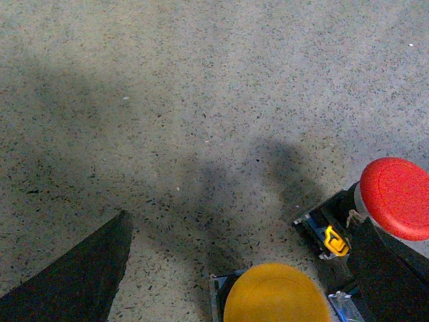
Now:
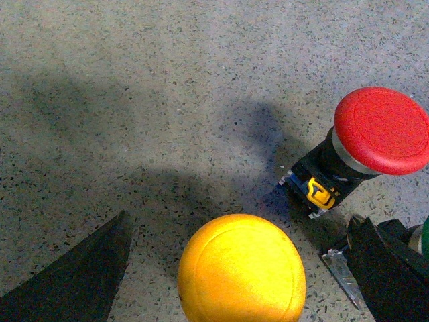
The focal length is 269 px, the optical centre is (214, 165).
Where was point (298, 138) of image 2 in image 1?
[313, 180]
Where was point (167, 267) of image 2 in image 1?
[187, 292]
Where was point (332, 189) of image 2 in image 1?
[347, 238]
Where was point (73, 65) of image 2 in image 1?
[110, 87]
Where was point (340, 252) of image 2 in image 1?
[349, 296]
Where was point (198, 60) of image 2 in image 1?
[227, 96]
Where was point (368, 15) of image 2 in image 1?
[382, 69]
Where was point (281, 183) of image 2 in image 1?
[296, 222]
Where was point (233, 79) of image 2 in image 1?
[258, 117]
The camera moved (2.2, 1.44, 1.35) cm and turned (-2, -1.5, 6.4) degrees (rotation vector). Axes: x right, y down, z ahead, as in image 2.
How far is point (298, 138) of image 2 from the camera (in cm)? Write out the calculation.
Match in image 1: (313, 180)
Lens distortion: small
Corrected for the turn = (313, 180) rotated by (2, 1.5, -6.4) degrees = (322, 159)
Parallax in x = 322 - 298 = 24 px
Pixels from centre = 322 - 214 = 108 px
Depth = (focal length * move right - pixels from centre * move ahead) / parallax = (269 * 2.2 - 108 * 1.35) / 24 = (591.8 - 145.8) / 24 = 446 / 24 = 18.6 cm
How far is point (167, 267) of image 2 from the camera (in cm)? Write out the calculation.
Match in image 1: (187, 292)
Lens distortion: small
Corrected for the turn = (187, 292) rotated by (2, 1.5, -6.4) degrees = (208, 282)
Parallax in x = 208 - 167 = 41 px
Pixels from centre = 208 - 214 = -6 px
Depth = (focal length * move right - pixels from centre * move ahead) / parallax = (269 * 2.2 - (-6) * 1.35) / 41 = (591.8 - (-8.1)) / 41 = 599.9 / 41 = 14.6 cm
